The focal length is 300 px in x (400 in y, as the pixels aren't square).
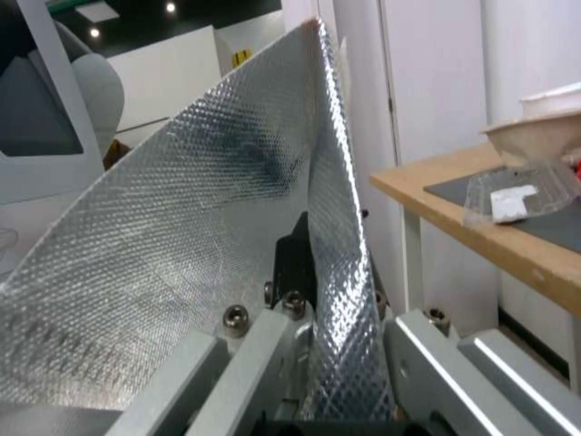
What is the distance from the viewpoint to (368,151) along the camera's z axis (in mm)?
1473

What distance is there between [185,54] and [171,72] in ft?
0.649

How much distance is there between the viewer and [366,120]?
4.716 feet

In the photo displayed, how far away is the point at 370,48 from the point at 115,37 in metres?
4.696

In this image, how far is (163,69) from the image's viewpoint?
9.569ft

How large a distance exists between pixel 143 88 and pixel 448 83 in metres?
2.753

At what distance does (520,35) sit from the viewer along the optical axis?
1.051 m

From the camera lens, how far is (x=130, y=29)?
4.534 m

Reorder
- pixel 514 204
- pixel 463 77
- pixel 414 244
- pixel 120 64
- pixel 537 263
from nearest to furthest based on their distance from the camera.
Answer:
1. pixel 537 263
2. pixel 514 204
3. pixel 414 244
4. pixel 463 77
5. pixel 120 64

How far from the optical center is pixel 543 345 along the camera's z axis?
1159mm

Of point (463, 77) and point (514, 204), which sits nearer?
point (514, 204)

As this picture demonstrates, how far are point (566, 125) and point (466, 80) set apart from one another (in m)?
0.952

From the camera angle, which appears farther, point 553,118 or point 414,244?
point 414,244

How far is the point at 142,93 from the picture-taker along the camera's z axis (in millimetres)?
2903

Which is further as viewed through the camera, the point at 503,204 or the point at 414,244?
the point at 414,244

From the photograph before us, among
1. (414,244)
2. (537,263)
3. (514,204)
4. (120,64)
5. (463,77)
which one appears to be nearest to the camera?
(537,263)

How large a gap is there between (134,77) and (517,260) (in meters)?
3.326

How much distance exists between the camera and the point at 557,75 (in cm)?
94.1

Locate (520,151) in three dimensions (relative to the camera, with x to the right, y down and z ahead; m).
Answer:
(0.376, -0.083, 0.479)

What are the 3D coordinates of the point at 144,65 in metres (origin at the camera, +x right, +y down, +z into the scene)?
(-1.446, -1.139, 2.894)

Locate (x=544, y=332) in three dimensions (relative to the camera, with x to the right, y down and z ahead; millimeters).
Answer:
(993, 335, 1149)

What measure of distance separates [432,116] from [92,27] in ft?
16.862

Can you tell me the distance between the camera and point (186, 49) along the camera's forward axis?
2934 millimetres
